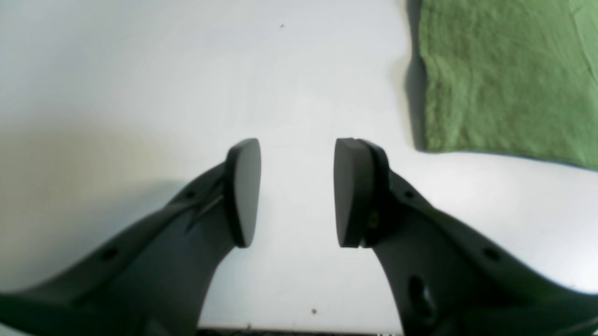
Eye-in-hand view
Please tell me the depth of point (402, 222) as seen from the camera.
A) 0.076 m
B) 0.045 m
A) 0.076 m
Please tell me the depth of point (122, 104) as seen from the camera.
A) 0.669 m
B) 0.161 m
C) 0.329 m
B) 0.161 m
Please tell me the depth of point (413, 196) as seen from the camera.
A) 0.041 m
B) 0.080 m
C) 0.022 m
B) 0.080 m
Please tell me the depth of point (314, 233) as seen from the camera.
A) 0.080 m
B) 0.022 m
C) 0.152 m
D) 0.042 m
C) 0.152 m
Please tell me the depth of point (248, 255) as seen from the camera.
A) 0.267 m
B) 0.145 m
B) 0.145 m
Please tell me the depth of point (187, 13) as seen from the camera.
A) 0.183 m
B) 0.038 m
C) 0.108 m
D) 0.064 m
A) 0.183 m
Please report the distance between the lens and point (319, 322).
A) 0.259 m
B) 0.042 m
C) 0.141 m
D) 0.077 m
C) 0.141 m
